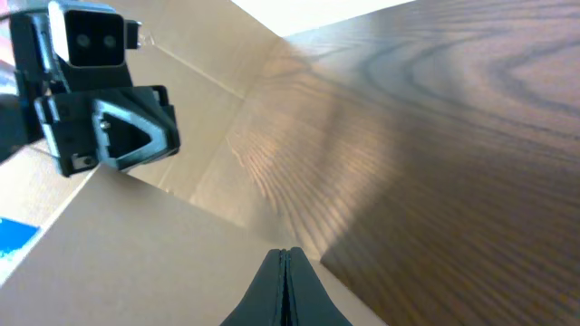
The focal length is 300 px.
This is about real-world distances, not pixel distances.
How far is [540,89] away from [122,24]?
1.056 feet

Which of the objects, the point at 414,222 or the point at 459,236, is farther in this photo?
the point at 414,222

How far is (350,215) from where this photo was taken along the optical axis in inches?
12.50

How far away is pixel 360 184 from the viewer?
32.3 cm

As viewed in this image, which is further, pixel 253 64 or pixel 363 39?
pixel 253 64

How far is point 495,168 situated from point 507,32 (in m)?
0.13

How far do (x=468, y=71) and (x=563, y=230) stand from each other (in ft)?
0.51

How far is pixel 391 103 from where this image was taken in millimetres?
336

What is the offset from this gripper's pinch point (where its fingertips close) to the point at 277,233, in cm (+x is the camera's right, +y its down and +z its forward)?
(-1.4, 6.8, 32.9)

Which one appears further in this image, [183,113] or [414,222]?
[183,113]

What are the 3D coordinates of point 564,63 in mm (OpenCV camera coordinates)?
(194, -69, 204)

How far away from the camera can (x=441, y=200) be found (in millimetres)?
237

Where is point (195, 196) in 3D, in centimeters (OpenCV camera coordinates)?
(-27.9, 10.7, 89.2)

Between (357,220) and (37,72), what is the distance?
1.111 feet

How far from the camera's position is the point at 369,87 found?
1.259 ft

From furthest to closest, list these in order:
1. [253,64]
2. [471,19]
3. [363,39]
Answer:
1. [253,64]
2. [363,39]
3. [471,19]

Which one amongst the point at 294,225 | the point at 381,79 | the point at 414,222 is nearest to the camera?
the point at 414,222

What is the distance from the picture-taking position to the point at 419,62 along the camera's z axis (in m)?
0.33

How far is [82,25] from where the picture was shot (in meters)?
0.22

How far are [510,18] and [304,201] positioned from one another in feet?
0.95

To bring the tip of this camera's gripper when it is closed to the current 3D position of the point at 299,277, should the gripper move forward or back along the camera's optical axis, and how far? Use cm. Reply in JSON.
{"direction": "back", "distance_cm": 2.4}

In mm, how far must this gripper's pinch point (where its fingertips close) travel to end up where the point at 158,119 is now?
166

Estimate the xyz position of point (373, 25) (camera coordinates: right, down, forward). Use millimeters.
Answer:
(131, -205, 441)

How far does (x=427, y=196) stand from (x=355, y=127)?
14.8 centimetres

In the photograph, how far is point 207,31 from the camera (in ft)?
2.71

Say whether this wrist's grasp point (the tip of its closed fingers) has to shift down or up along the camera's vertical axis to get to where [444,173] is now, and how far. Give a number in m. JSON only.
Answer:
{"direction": "up", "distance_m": 0.025}

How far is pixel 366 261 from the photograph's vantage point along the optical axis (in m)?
0.27
